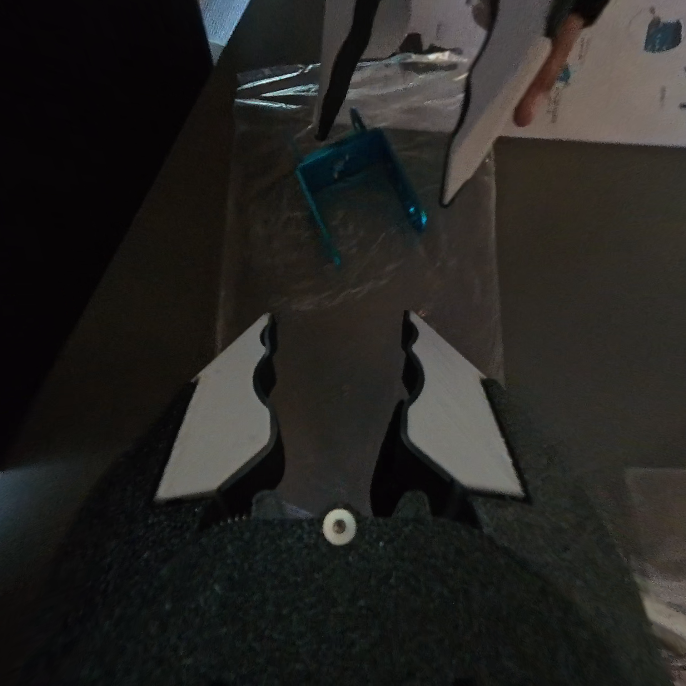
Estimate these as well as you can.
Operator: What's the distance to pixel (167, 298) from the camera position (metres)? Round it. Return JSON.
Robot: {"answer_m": 0.20}
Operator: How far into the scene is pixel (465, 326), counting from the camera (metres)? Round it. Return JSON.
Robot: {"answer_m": 0.17}
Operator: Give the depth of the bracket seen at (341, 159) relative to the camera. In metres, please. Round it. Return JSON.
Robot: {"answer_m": 0.18}
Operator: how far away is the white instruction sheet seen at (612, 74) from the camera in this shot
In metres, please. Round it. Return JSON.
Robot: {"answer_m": 0.18}
